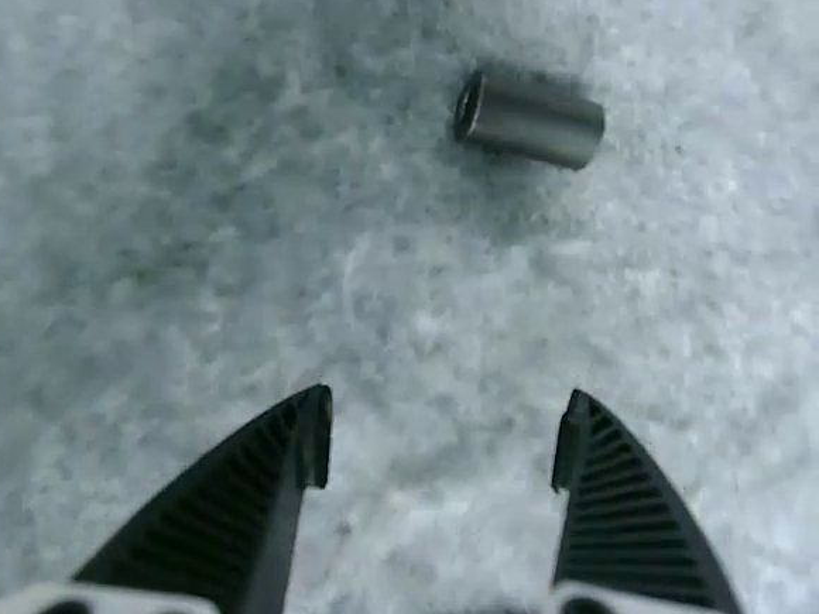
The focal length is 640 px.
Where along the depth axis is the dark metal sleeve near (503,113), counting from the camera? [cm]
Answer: Approximately 14.9 centimetres.
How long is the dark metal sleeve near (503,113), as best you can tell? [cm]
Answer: Looks like 3.5 centimetres.
